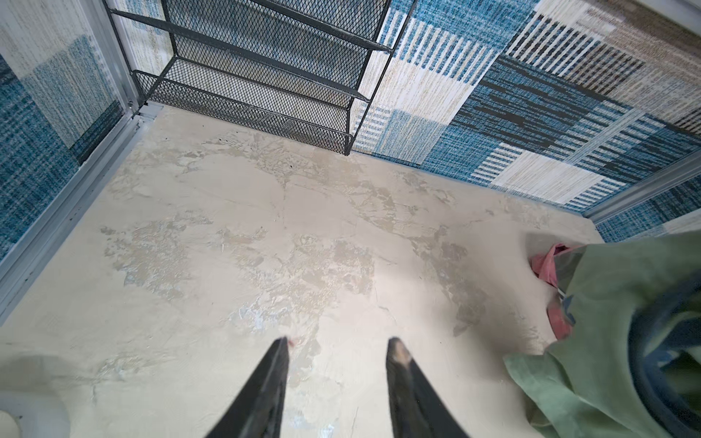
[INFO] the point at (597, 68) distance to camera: 43.7 cm
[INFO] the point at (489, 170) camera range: 63.1 cm
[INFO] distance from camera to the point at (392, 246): 45.5 cm
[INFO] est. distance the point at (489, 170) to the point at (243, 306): 63.8 cm
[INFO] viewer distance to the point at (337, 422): 29.6 cm
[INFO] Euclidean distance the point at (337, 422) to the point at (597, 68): 67.9 cm
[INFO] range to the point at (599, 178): 63.3 cm
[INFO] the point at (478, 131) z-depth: 54.7 cm
